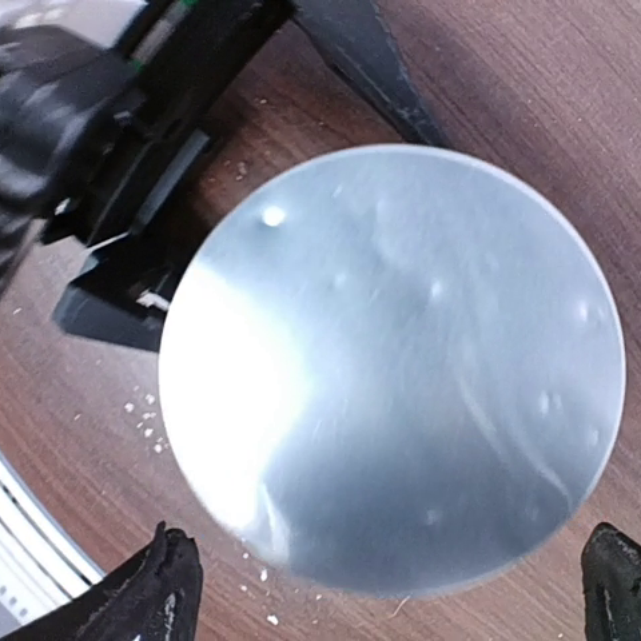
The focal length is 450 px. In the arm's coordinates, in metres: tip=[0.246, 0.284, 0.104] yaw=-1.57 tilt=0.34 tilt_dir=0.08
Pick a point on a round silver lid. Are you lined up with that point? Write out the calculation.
Round silver lid: pixel (391, 366)
Spot straight below the gripper: (389, 560)
Error right in the picture ≈ 0.001 m
Error up in the picture ≈ 0.047 m
Picture right, in the arm's axes = (cos(yaw), sin(yaw)) = (cos(-1.57), sin(-1.57)) = (0.001, -1.000)
Picture up, in the arm's axes = (-sin(yaw), cos(yaw)) = (1.000, 0.001)
Move = error right × picture right + error up × picture up = 0.001 × (0.001, -1.000) + 0.047 × (1.000, 0.001) = (0.047, -0.001) m
New position = tip + move = (0.246, 0.284) + (0.047, -0.001) = (0.293, 0.283) m
Distance to move = √(0.047² + (-0.001)²) = 0.047 m
Lined up (within 0.02 m)? 0.047 ≥ 0.02, so no
